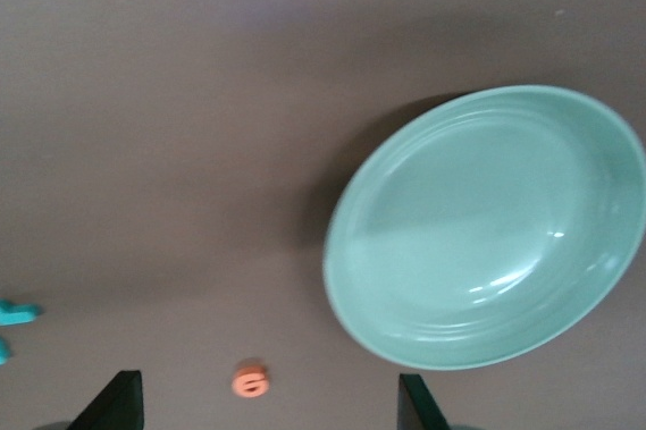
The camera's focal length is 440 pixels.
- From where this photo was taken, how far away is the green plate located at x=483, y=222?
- About 0.282 m
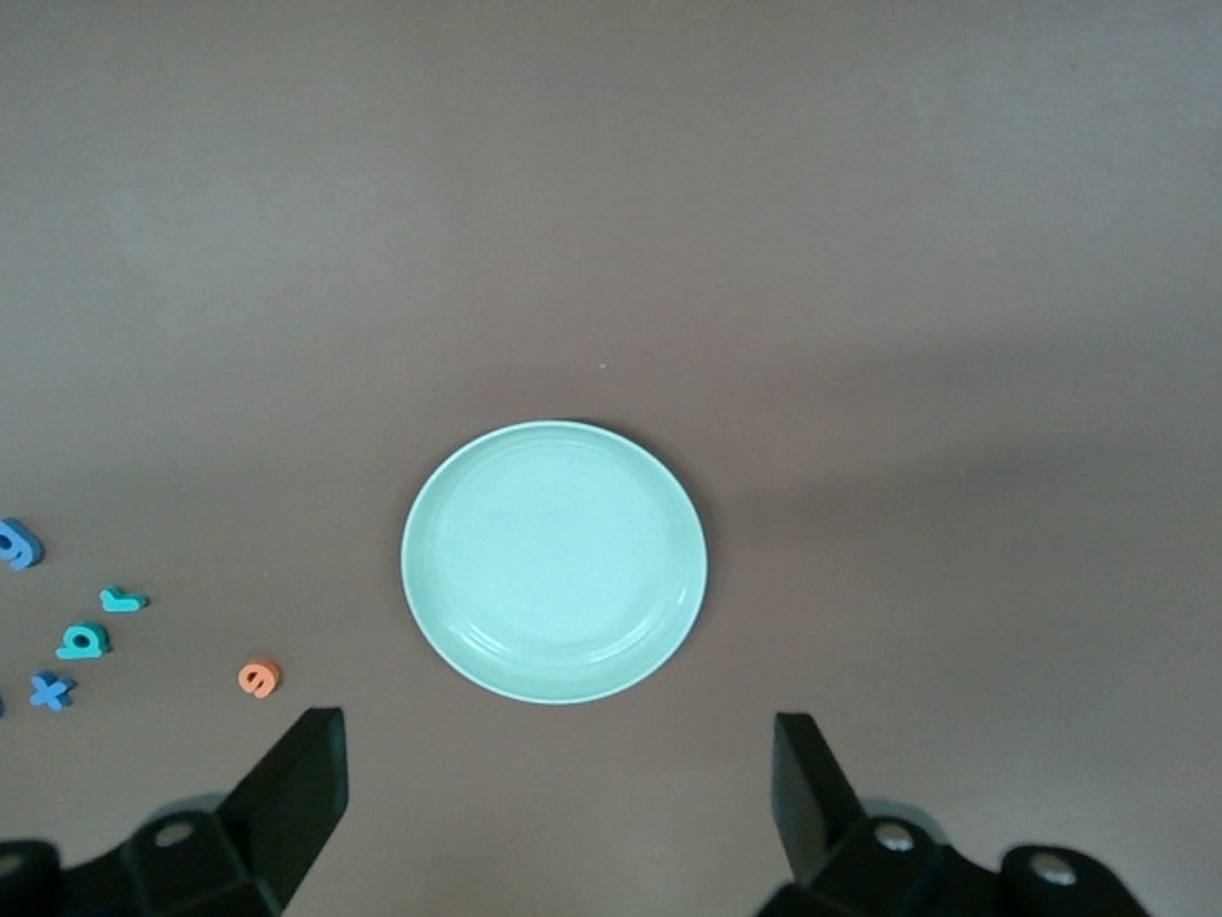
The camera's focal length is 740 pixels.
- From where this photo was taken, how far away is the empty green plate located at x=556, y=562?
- About 0.503 m
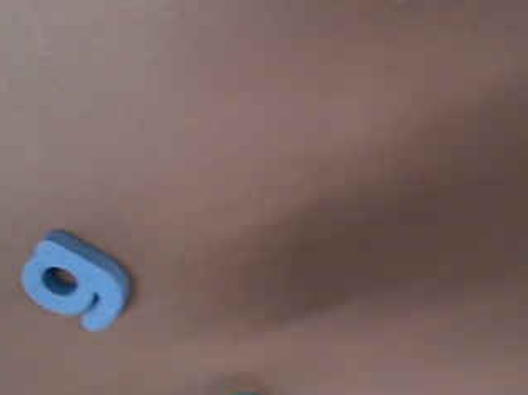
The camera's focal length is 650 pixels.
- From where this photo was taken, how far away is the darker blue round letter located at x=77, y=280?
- About 0.209 m
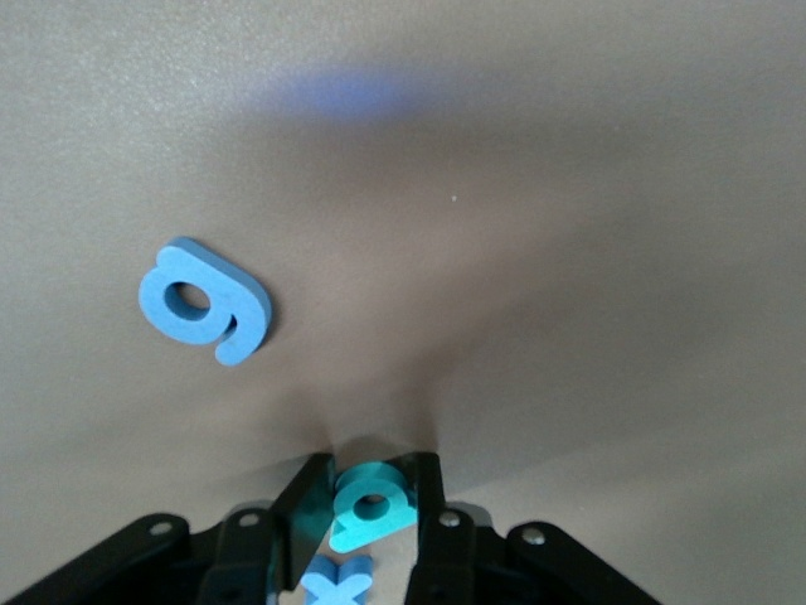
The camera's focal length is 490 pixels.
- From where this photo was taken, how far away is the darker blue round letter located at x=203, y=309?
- About 0.131 m
